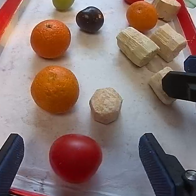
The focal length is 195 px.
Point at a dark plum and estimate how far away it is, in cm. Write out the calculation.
Location: (89, 19)
Opposite edges: (83, 9), (98, 32)
Apparent size = √((98 − 83)² + (32 − 9)²) = 27 px
Real size ≈ 2.8 cm
Depth = focal length × real size / apparent size = 195 × 2.8 / 27 = 20.2 cm
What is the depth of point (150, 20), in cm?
19.0
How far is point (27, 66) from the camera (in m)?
0.172
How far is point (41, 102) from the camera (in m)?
0.132
